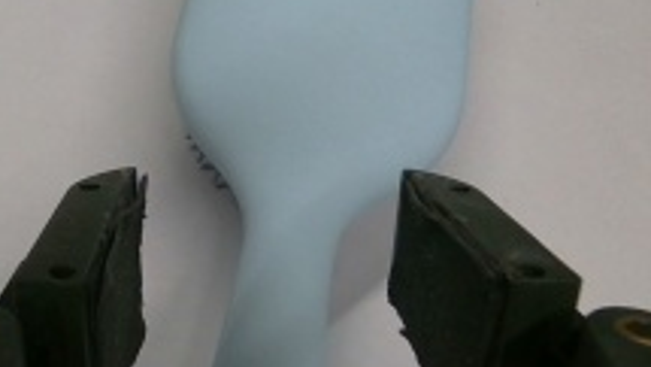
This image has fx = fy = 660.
In this image, the depth of the spot at pixel (346, 350) is roughly 6 inches.
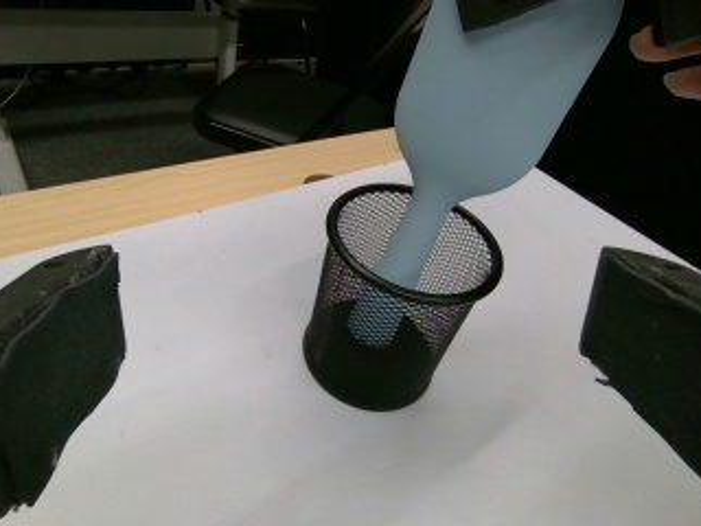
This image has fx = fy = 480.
In this image, the depth of the spot at pixel (489, 426) is roughly 11 inches.
